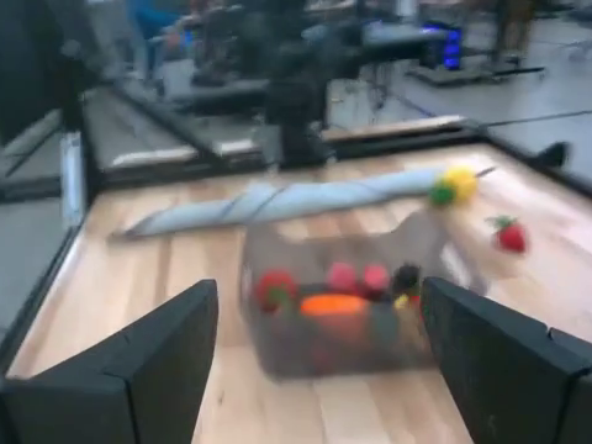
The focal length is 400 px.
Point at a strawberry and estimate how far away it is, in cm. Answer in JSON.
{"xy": [509, 234], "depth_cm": 46.6}
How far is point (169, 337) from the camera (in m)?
0.07
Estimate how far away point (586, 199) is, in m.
0.56
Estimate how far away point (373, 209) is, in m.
0.58
